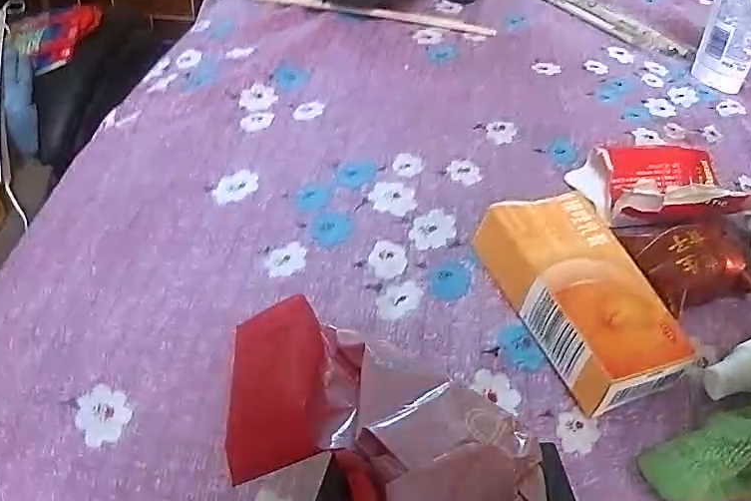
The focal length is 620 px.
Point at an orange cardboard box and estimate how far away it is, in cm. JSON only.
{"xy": [574, 284], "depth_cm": 24.5}
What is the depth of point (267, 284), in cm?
25.8
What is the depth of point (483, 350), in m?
0.25
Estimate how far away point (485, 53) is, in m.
0.42
